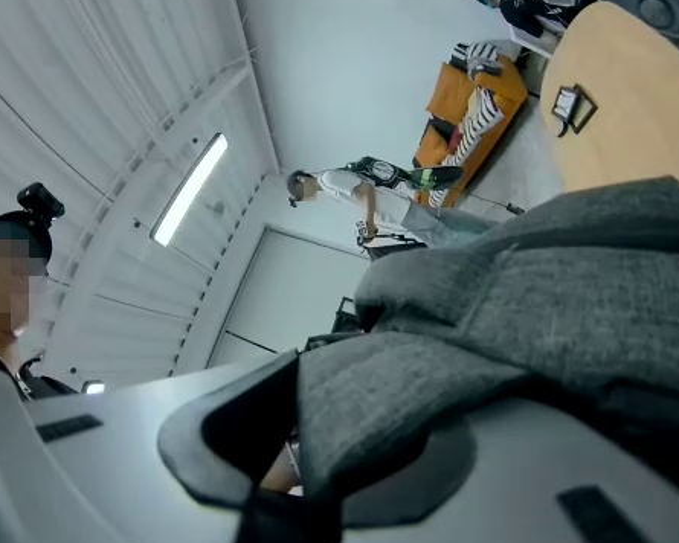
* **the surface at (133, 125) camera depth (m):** 1.10
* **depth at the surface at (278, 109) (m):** 2.34
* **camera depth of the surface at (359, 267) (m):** 3.33
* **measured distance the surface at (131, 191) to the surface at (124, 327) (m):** 1.23
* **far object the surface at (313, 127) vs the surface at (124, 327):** surface at (313, 127)
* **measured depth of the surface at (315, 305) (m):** 3.12
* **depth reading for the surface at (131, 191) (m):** 1.26
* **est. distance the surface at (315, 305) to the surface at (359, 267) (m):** 0.83
